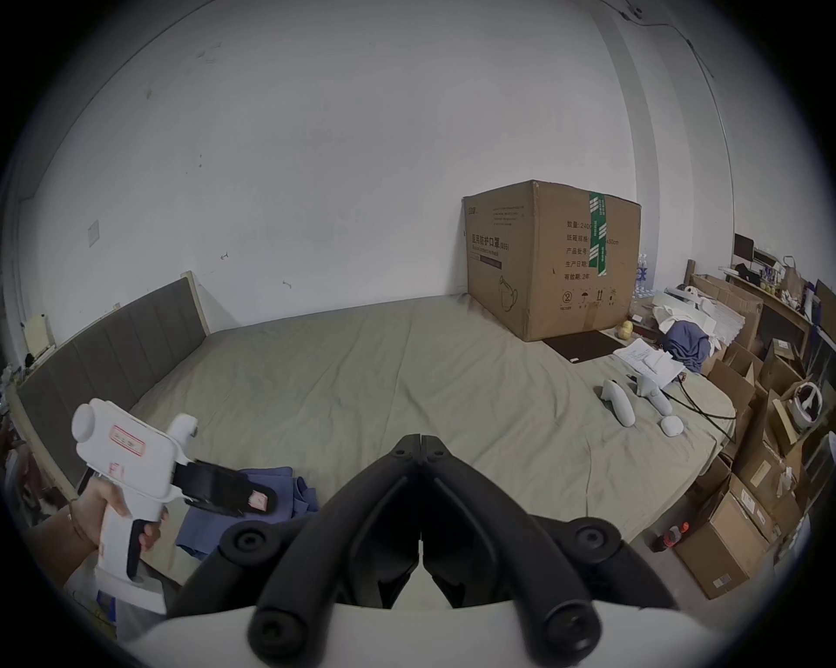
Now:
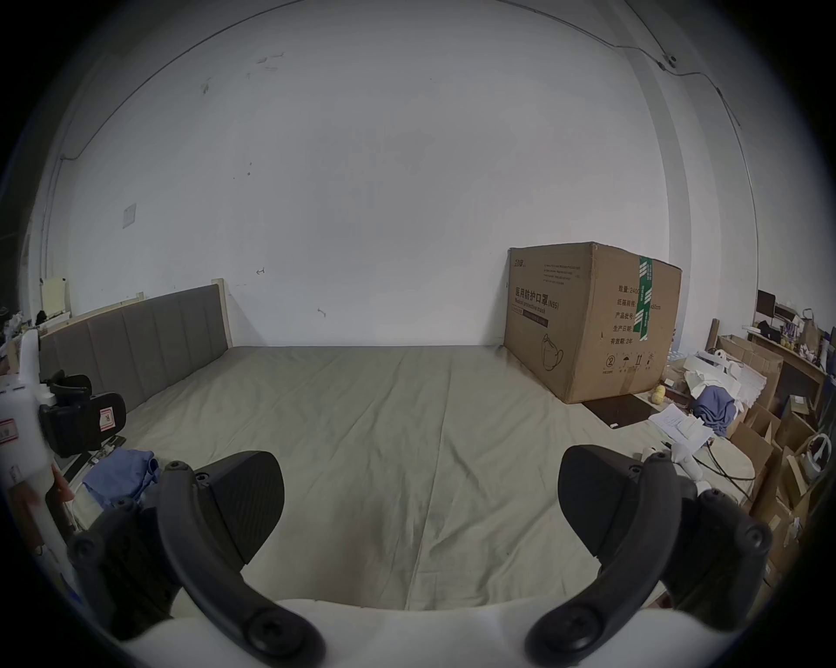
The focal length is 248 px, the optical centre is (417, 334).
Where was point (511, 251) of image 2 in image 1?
[464, 200]
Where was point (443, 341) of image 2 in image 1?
[407, 295]
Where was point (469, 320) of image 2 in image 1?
[429, 271]
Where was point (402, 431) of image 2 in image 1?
[361, 381]
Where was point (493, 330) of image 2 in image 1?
[456, 279]
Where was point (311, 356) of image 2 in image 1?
[282, 327]
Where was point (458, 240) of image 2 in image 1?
[409, 195]
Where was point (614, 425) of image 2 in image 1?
[575, 360]
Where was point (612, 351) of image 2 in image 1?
[568, 287]
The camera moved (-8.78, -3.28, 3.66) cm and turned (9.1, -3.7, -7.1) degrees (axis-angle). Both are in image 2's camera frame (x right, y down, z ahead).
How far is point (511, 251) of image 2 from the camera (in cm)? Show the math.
In image 1: (464, 200)
Lens distortion: too large to triangulate
Depth by eye ≈ 111.9 cm
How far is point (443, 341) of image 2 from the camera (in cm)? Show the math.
In image 1: (407, 295)
Lens distortion: small
Corrected for the turn = (407, 295) rotated by (-9.1, 3.7, 7.1) degrees = (425, 335)
Disparity in x = 425 − 443 = -18 px
Pixels from centre = 425 − 417 = 8 px
Depth = (focal length × move right − pixels from centre × move ahead) ÷ disparity = (248 × (-8.78) − 8 × 3.66) ÷ (-18) = (-2177.44 − 29.28) ÷ (-18) = -2206.72 ÷ (-18) = 122.6 cm
